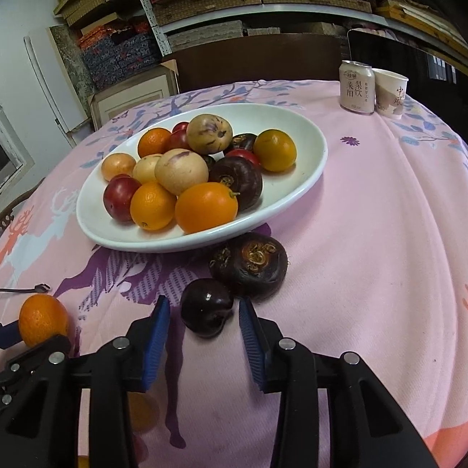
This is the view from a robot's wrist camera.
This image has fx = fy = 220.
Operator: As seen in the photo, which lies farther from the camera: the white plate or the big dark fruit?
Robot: That would be the white plate.
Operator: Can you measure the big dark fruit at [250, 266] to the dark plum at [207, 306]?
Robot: ~3.2cm
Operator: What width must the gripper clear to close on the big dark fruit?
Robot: roughly 4.1cm
